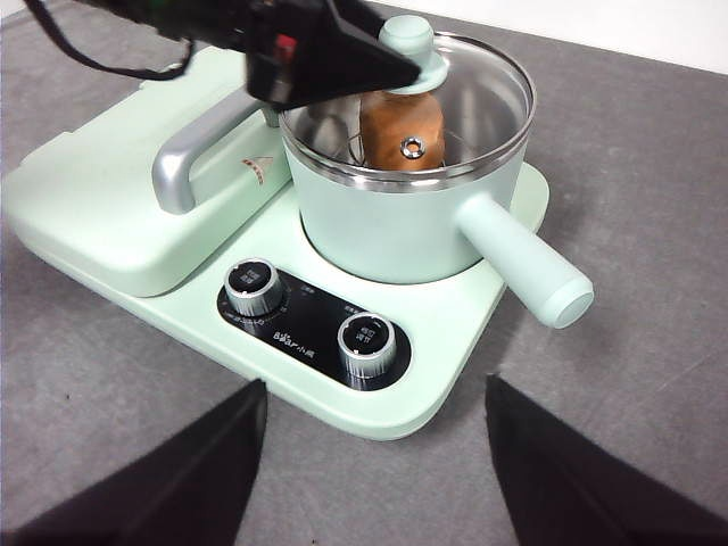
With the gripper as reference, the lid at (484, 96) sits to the right.
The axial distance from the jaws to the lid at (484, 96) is 26.1 cm.
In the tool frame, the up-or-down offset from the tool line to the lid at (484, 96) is 5.7 cm up.
